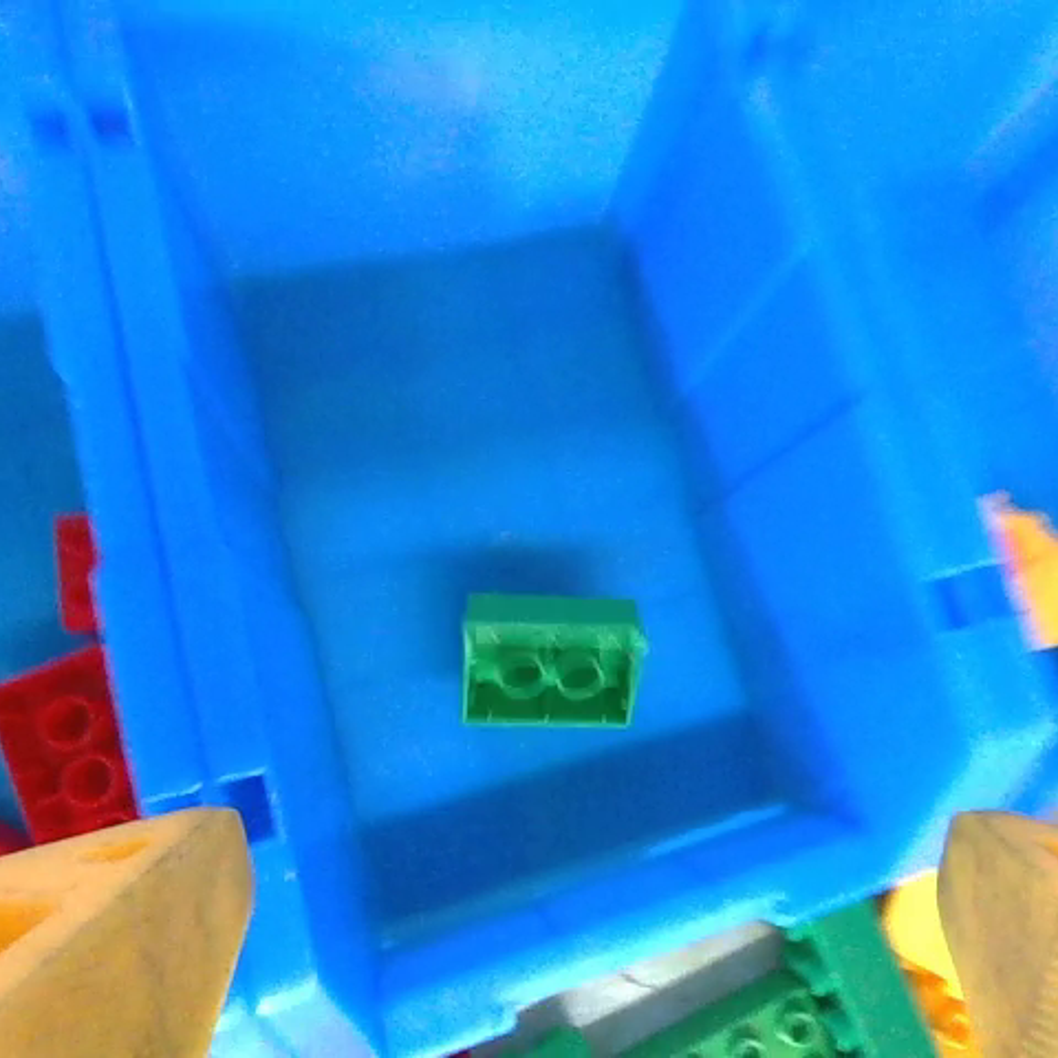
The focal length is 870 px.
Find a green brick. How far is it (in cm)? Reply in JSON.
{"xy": [554, 657], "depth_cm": 24.0}
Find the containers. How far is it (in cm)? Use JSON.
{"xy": [697, 397], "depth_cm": 26.7}
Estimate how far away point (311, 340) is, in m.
0.277
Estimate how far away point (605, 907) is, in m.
0.216
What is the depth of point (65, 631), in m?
0.246
